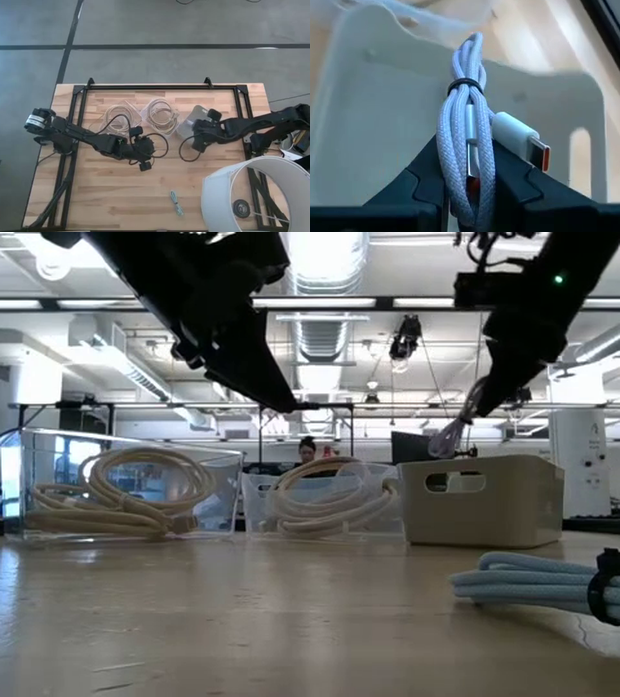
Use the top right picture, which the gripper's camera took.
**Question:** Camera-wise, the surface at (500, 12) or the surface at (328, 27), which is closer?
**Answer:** surface at (328, 27)

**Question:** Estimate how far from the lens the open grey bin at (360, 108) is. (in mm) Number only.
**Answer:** 223

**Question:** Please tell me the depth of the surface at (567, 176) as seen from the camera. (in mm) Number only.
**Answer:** 236

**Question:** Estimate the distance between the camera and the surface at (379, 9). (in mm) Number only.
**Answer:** 165

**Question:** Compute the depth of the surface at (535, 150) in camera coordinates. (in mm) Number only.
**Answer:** 93

